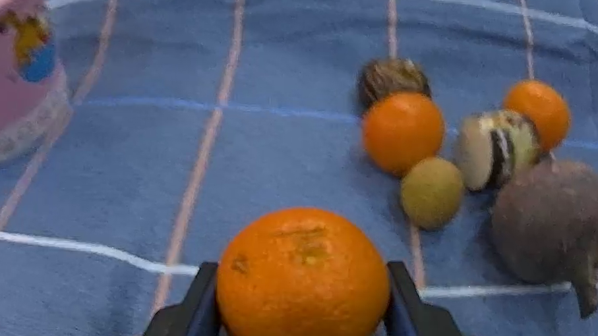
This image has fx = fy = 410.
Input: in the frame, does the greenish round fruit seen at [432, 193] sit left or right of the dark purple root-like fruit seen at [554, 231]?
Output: Left.
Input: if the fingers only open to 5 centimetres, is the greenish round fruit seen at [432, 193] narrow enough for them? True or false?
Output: True.
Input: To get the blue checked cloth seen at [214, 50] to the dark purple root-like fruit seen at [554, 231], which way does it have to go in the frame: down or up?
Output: Down.
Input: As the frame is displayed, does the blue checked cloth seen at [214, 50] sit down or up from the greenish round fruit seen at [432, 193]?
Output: Up.
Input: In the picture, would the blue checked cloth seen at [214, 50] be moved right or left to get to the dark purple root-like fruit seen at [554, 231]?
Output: Right.
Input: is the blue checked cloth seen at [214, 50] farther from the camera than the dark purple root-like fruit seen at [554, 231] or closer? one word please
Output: Farther.
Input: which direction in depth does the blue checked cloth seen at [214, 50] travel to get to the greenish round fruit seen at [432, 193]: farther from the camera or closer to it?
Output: Closer.
